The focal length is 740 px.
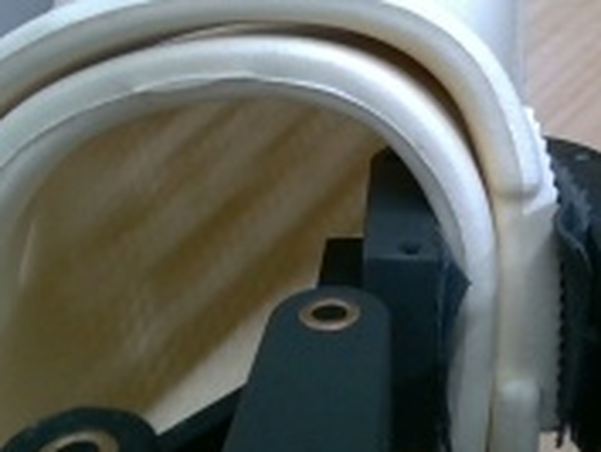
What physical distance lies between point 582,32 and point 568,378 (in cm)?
19.2

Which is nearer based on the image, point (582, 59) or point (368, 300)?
point (368, 300)

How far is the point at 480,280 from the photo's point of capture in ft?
0.28

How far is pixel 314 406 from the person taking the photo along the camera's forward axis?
62 mm

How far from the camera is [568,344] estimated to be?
83mm

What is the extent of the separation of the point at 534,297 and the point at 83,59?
60 mm

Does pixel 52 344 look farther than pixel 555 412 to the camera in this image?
Yes

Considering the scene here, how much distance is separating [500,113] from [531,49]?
0.17 metres

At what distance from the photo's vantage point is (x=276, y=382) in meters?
0.07

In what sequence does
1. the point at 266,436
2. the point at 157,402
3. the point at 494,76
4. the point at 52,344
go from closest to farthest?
the point at 266,436
the point at 494,76
the point at 52,344
the point at 157,402

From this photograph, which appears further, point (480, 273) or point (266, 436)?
point (480, 273)

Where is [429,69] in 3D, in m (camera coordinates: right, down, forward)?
(0.016, -0.019, 0.086)

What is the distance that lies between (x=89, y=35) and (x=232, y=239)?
0.11 meters

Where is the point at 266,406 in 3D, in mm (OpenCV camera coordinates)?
(-2, 15, 63)

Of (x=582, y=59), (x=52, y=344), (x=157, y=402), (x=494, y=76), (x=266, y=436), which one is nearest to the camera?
(x=266, y=436)

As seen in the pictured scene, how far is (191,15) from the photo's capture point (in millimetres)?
86

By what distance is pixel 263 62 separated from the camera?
0.277ft

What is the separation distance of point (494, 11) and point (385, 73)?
3.8 centimetres

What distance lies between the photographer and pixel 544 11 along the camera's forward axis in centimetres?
24.3

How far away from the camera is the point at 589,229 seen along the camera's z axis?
0.08 m

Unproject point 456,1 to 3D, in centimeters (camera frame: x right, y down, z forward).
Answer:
(2.3, -3.3, 10.6)

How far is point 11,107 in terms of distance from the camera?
0.09 metres

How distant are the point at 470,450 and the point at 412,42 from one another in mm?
48
